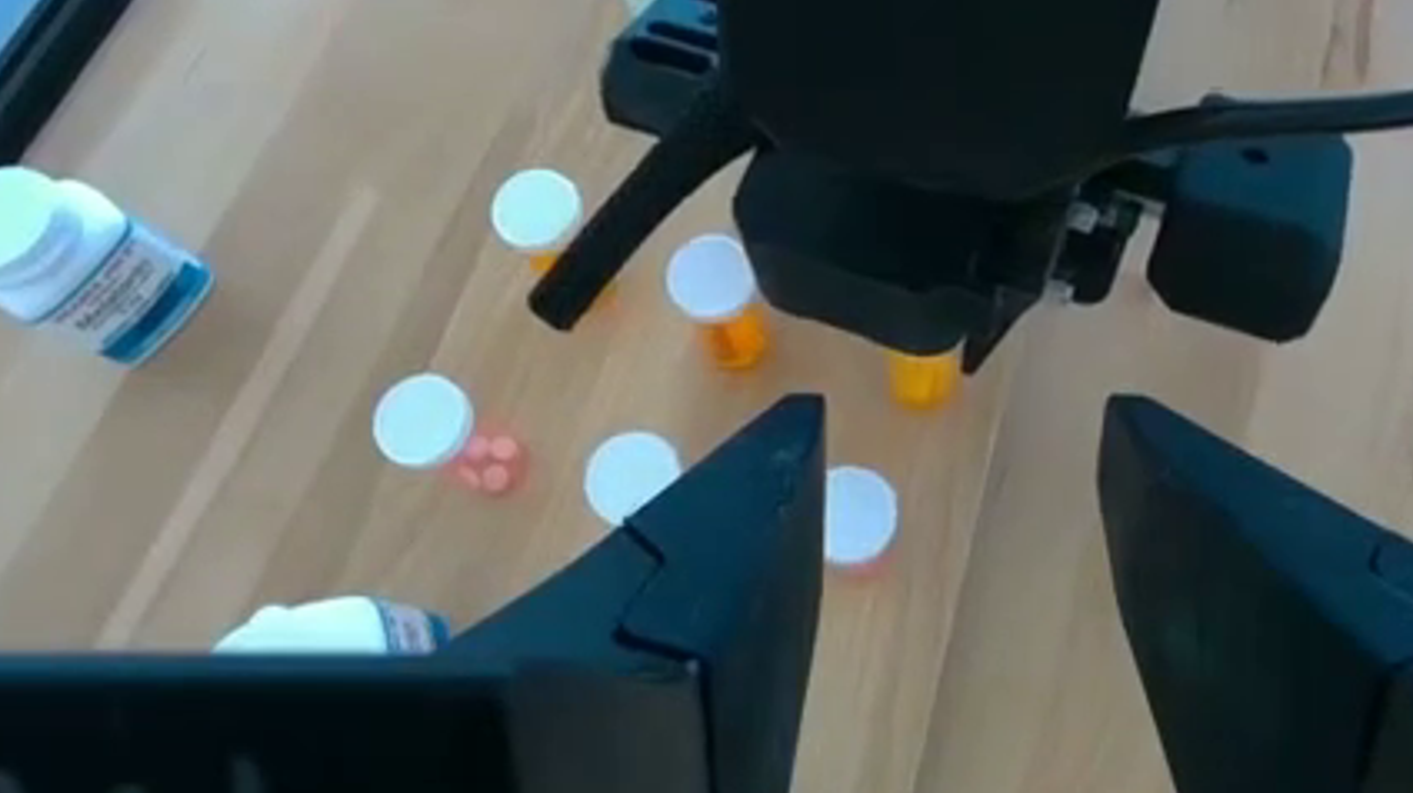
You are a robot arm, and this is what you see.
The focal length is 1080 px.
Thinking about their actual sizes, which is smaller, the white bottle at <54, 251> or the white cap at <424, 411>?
white cap
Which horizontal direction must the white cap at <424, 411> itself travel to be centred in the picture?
right
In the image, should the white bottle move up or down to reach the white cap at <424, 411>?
down
